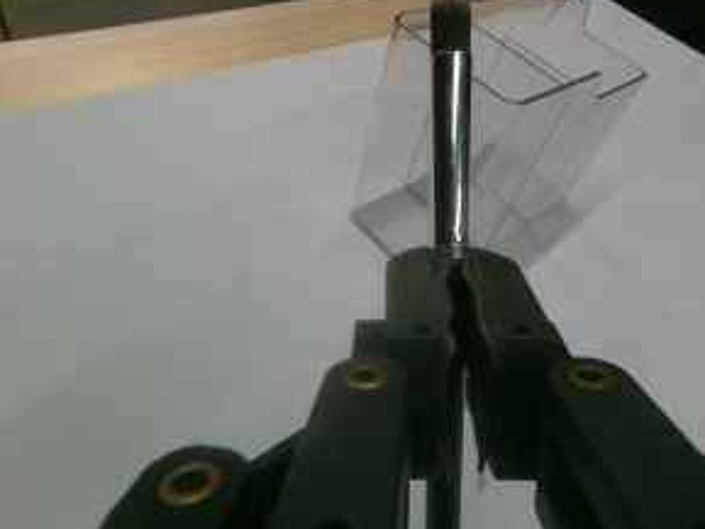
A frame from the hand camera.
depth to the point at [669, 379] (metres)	0.24
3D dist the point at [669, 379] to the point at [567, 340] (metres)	0.05
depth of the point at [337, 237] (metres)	0.25
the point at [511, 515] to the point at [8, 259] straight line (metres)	0.21
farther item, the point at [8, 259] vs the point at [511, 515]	point at [8, 259]
